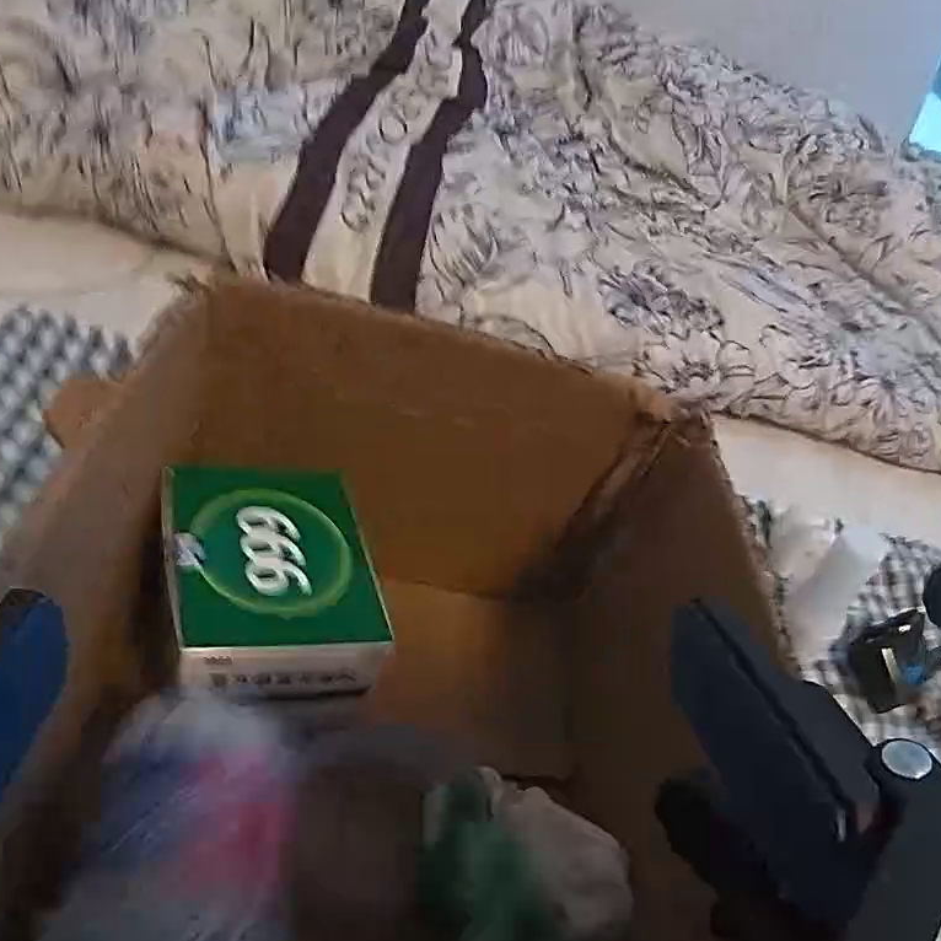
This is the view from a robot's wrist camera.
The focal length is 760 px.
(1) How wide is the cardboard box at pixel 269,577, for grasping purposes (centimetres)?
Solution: About 7.7 cm across.
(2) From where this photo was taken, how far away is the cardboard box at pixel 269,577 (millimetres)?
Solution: The depth is 264 mm.
